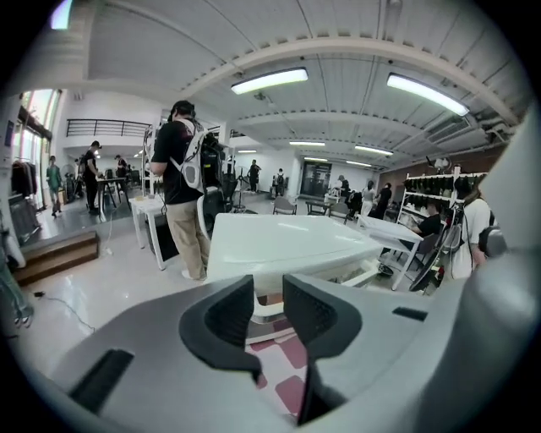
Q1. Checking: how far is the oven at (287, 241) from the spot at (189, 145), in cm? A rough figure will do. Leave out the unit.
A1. 95

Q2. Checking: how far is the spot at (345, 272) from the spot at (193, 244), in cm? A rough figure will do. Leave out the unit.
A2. 115

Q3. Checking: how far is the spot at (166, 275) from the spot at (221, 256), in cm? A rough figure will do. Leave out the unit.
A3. 154

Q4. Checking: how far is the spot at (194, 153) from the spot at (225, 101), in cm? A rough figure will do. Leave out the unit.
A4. 281

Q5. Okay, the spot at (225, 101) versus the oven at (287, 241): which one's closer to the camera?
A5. oven at (287, 241)

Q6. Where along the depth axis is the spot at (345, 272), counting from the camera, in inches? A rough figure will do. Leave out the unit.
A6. 9

